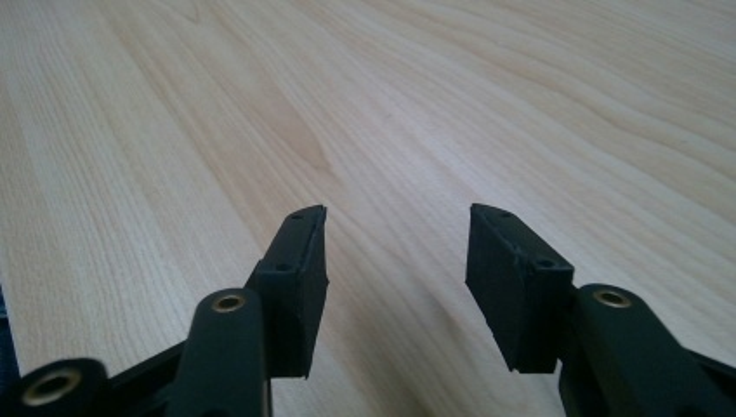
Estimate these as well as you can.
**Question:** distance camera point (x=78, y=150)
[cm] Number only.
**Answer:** 17.1

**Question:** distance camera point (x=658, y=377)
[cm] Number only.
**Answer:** 4.9

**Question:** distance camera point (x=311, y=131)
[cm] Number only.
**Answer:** 16.7

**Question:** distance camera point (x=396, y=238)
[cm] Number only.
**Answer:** 13.6

